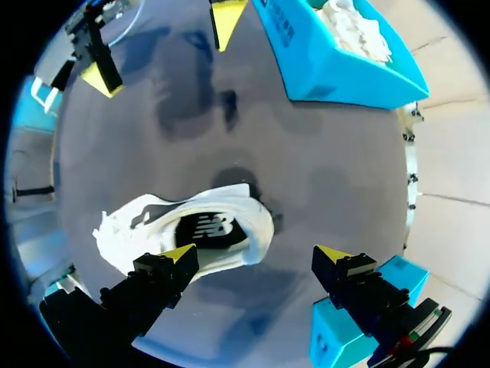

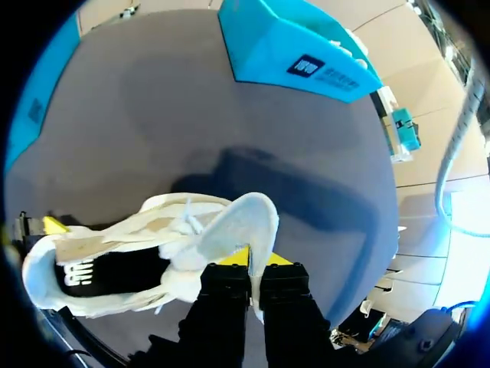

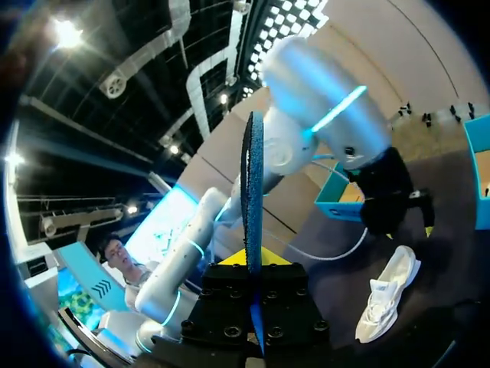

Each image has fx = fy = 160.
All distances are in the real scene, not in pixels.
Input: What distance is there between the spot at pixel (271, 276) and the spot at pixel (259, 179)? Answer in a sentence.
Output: It's about 5.2 centimetres.
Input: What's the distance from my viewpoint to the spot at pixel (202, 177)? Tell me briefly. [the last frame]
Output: 195.5 centimetres, roughly.
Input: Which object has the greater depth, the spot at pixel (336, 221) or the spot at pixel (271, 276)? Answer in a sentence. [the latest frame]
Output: It's the spot at pixel (336, 221).
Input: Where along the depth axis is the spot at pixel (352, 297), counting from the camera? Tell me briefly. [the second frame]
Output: Roughly 32.7 centimetres.
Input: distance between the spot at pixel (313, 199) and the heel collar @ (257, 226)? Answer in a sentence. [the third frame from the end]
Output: They're about 14.9 centimetres apart.
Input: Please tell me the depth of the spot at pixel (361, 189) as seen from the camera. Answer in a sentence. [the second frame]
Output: It's roughly 35.6 centimetres from the lens.
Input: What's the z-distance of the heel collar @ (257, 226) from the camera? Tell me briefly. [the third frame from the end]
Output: 13.9 centimetres.
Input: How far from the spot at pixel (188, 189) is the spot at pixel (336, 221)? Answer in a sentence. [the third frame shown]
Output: The distance is about 178.1 centimetres.
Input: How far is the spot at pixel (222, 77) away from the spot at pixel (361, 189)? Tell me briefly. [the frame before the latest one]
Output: ~40.4 centimetres
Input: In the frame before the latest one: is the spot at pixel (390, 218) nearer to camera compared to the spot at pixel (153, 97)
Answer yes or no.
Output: no
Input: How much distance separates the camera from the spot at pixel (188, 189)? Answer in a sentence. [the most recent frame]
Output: The depth is 197.1 centimetres.
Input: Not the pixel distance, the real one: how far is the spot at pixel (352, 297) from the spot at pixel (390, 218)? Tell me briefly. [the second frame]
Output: Roughly 35.2 centimetres in a straight line.
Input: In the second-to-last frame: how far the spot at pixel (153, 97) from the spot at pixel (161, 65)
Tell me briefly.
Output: approx 7.4 centimetres
